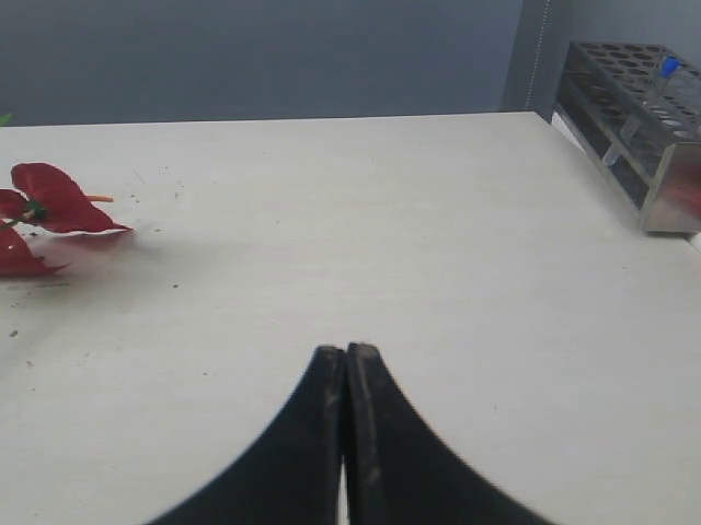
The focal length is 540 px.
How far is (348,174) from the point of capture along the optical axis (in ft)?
1.86

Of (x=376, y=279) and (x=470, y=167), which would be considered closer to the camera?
(x=376, y=279)

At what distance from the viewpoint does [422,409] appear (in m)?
0.33

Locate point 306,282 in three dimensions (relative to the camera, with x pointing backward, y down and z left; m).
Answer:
(-0.419, 0.033, 0.033)

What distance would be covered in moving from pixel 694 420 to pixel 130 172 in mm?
515

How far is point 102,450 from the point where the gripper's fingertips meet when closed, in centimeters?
23.6

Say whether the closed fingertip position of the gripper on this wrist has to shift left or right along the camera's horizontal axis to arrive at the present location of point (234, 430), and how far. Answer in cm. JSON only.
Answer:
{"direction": "left", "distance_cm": 6.5}

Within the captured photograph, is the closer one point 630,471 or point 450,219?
point 630,471

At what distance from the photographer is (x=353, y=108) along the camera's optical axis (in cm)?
102.3

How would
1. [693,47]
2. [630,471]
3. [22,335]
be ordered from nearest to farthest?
[630,471] → [22,335] → [693,47]

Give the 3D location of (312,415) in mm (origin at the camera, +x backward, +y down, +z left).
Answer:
(-86, 28, 6)

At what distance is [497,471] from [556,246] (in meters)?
0.24

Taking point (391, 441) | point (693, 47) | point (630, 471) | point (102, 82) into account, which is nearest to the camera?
point (391, 441)

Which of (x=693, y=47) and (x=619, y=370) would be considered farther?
(x=693, y=47)

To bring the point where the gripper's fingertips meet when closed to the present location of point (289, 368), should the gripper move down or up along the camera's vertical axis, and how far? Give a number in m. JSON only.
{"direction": "down", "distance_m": 0.051}

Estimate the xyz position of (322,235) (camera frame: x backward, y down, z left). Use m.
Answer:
(-0.471, -0.004, 0.023)

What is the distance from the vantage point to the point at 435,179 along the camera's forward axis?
567 mm

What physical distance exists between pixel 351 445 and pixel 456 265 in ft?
1.20

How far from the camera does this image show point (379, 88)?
100.9 cm

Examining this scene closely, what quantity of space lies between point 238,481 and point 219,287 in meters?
0.35

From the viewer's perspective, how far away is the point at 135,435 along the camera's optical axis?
304mm

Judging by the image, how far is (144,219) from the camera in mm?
477

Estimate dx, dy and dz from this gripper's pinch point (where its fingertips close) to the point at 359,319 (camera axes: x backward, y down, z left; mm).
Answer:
(-269, 26, -8)

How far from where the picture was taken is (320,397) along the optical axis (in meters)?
0.09

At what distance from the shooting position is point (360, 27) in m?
0.94

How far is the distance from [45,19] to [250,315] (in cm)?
71.2

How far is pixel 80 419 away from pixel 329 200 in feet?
0.94
